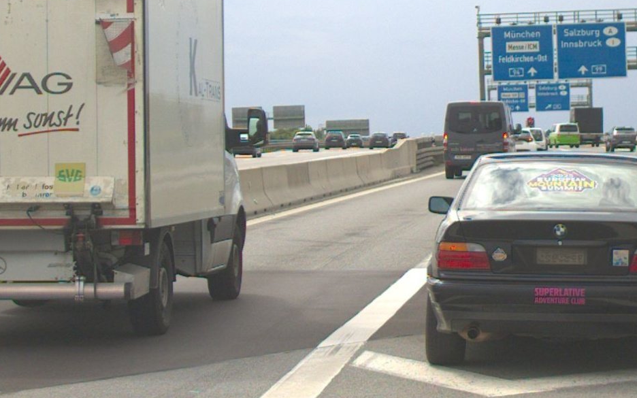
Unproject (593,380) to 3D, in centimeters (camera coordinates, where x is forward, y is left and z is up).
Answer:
(1400, -165, -108)

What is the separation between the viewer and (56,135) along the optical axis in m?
15.0

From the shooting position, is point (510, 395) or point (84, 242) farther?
point (84, 242)

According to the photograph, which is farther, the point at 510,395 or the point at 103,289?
the point at 103,289

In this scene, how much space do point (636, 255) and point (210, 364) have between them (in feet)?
9.65

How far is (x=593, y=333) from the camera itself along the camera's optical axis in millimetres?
13467

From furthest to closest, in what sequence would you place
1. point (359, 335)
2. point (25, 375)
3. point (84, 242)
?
1. point (359, 335)
2. point (84, 242)
3. point (25, 375)

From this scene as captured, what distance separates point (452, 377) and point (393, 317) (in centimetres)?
444

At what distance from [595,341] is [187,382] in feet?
7.98

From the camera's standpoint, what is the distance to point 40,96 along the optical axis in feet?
49.4

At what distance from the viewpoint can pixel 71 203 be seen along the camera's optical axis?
14745 mm

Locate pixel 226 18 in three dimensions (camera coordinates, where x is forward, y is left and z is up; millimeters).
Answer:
(18210, 720, 1403)

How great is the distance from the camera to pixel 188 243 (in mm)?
18469

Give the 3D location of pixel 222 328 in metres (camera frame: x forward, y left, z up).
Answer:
(17.68, 0.73, -0.97)

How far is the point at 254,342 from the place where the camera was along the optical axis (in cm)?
1640

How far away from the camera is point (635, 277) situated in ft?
44.6

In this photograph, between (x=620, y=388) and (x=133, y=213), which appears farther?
(x=133, y=213)

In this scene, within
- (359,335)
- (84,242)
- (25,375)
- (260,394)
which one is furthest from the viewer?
(359,335)

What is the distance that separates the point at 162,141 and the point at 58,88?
36.5 inches

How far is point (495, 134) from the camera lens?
68.6 m

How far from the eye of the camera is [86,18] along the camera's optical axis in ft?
48.1

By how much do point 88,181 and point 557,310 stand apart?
3.24 metres

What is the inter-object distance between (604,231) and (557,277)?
0.39 m
